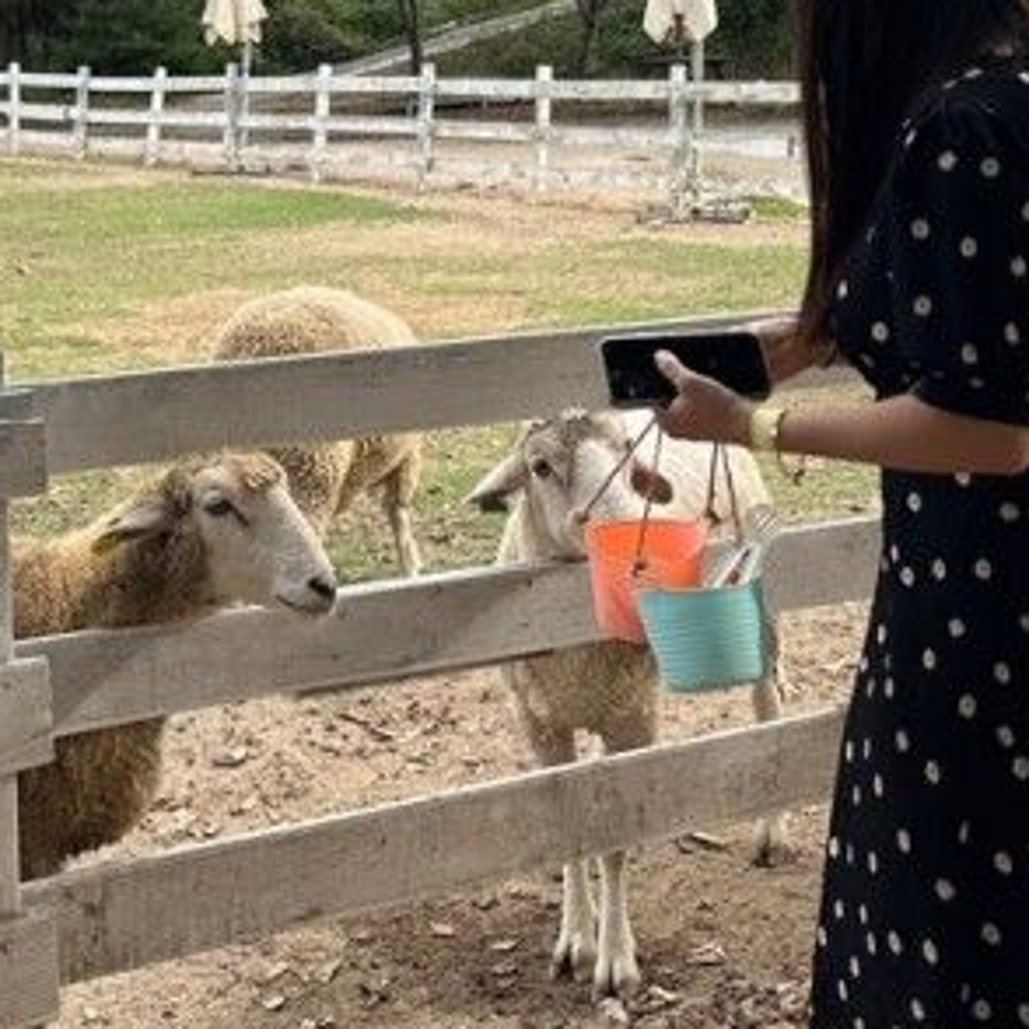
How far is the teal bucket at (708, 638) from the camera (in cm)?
337.9
